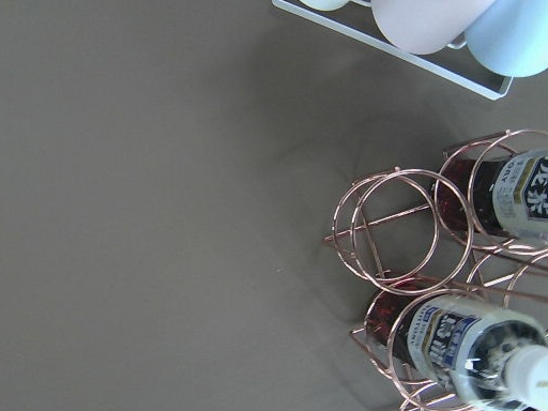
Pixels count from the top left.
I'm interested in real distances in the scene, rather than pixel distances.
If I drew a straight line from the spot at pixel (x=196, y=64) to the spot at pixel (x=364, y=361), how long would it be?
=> 30.5 cm.
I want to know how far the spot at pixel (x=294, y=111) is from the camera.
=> 44.9 cm.
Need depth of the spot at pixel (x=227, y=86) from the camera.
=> 44.3 cm.
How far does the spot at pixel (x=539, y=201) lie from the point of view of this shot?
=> 32.4 cm.
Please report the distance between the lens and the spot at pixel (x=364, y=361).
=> 44.9 cm.
